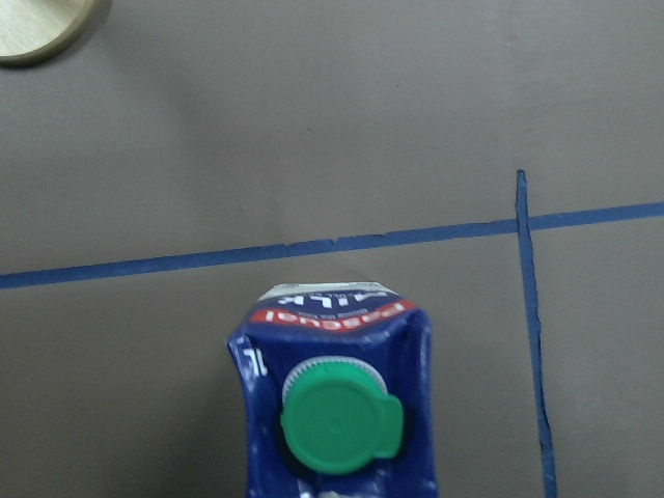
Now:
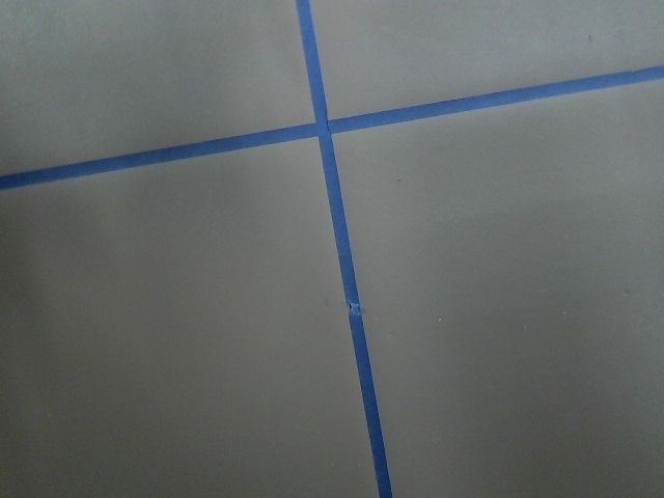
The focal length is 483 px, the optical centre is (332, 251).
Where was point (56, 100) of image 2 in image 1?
out of view
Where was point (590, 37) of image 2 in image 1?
[241, 207]
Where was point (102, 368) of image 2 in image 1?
out of view
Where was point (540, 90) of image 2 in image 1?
[184, 260]
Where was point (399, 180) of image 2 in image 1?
[29, 345]
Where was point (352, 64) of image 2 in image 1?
out of view
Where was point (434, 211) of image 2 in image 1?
[64, 380]
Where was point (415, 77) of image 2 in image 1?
[50, 238]
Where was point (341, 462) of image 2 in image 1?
out of view
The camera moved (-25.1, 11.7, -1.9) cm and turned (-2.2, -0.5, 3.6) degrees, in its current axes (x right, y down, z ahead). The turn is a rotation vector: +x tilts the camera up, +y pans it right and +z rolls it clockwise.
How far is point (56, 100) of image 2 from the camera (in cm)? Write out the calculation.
In image 1: out of view, so can't triangulate
Depth ~ 34.5 cm
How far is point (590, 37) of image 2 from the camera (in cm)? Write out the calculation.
In image 1: (241, 207)
Lens distortion: small
Without the rotation = (241, 207) rotated by (2.2, 0.5, -3.6) degrees = (242, 194)
Parallax in x = 242 - 590 = -348 px
Pixels from centre = 242 - 332 = -90 px
Depth = (focal length * move right - pixels from centre * move ahead) / parallax = (483 * (-25.1) - (-90) * (-1.9)) / (-348) = (-12123.3 - 171) / (-348) = -12294.3 / (-348) = 35.3 cm
